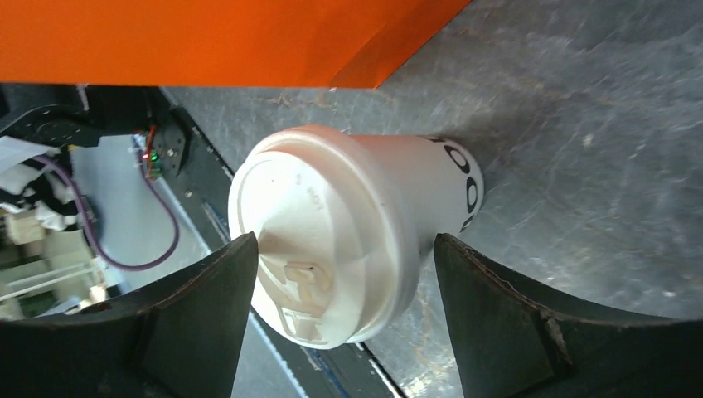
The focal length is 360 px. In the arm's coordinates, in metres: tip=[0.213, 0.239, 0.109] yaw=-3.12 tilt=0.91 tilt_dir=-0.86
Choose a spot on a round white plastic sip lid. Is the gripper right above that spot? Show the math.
Round white plastic sip lid: pixel (318, 205)
Going straight down, the gripper lands at: (345, 240)
Offset right in the image ≈ 0.010 m, after correcting for the viewing angle (in raw pixels, the point is left of the landing spot)
Offset up in the image ≈ 0.022 m
Image right, in the arm's axes = (cos(yaw), sin(yaw)) = (cos(-3.12), sin(-3.12)) = (-1.000, -0.022)
Image up, in the arm's axes = (-sin(yaw), cos(yaw)) = (0.022, -1.000)
Move = offset right × image right + offset up × image up = 0.010 × (-1.000, -0.022) + 0.022 × (0.022, -1.000) = (-0.010, -0.022) m
New position = tip + move = (0.213, 0.239) + (-0.010, -0.022) = (0.203, 0.217) m
Length of the move = √((-0.010)² + (-0.022)²) = 0.024 m
Lined up (within 0.02 m)? 0.024 ≥ 0.02, so no
